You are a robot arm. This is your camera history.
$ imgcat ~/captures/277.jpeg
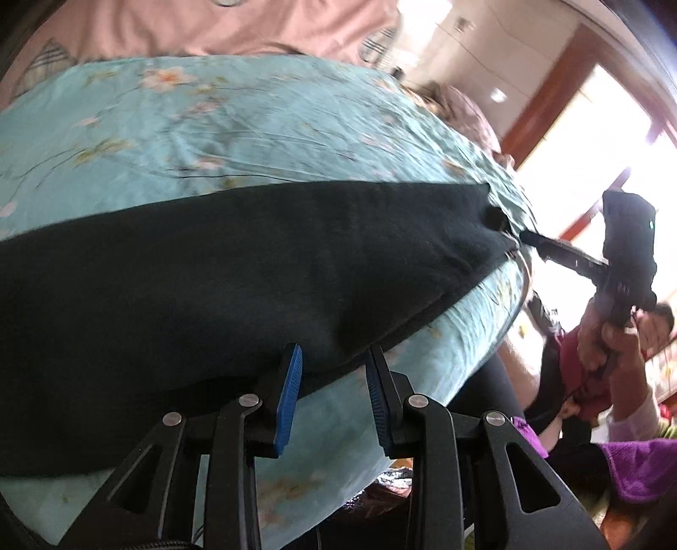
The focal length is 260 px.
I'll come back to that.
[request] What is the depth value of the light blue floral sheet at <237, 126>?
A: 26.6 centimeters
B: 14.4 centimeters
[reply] A
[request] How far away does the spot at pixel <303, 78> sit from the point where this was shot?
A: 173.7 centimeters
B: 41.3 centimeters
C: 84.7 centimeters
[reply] B
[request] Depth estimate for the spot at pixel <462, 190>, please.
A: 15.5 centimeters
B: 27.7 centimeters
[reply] B
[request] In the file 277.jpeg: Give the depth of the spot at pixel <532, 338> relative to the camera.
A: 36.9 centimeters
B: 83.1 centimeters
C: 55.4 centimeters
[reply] B
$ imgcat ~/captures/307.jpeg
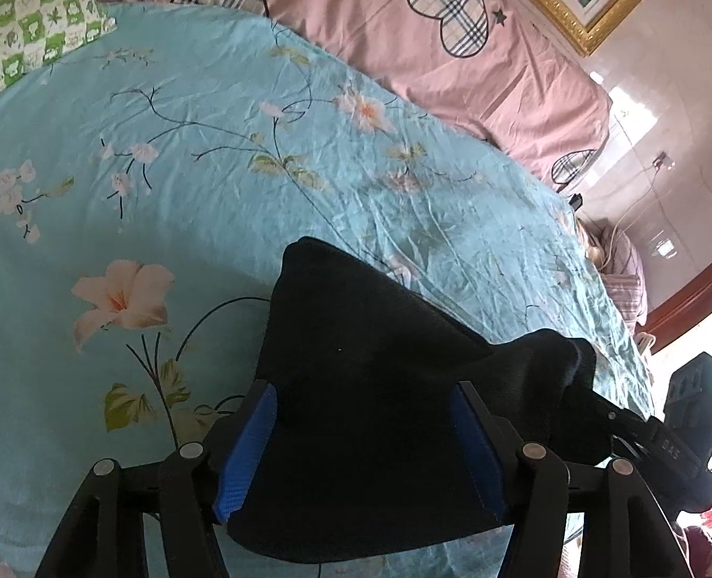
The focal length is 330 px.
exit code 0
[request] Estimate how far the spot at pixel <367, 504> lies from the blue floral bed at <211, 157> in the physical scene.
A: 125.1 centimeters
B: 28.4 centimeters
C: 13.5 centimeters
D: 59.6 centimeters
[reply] B
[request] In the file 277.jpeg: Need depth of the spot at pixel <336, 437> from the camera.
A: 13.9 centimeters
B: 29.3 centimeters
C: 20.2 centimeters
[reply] A
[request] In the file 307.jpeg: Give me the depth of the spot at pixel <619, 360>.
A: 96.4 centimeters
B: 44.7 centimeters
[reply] B
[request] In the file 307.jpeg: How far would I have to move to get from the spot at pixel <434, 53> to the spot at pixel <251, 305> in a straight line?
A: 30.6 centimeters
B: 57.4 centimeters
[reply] B
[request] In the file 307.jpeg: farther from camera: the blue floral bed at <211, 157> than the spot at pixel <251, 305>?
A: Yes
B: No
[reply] A
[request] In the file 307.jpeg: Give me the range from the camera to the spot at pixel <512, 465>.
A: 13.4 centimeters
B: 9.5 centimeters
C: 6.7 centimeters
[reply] C
